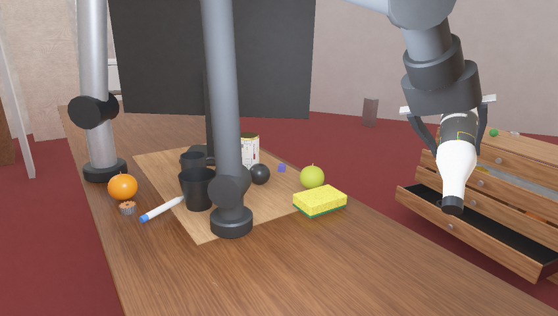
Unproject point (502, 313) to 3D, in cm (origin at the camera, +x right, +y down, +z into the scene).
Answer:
(35.1, 24.4, 52.6)

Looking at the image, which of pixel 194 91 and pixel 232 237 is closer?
pixel 232 237

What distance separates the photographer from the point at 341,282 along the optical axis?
0.582 metres

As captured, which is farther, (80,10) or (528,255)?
(528,255)

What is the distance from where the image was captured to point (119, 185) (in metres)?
0.797

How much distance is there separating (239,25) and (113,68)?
127.2 centimetres

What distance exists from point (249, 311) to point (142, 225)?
340mm

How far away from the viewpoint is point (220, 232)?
68.1 cm

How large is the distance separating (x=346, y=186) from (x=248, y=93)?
1.461 meters

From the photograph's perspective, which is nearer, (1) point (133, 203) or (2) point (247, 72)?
(1) point (133, 203)

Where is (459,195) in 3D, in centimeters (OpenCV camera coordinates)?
(27.5, 5.8, 51.0)

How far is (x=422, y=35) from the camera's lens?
1.323ft

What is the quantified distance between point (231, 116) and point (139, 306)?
34.6 cm

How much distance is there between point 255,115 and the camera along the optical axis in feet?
3.465

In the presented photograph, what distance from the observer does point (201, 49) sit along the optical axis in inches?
38.95

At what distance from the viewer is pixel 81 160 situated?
3.478 feet

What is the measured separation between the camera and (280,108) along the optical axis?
1045 millimetres

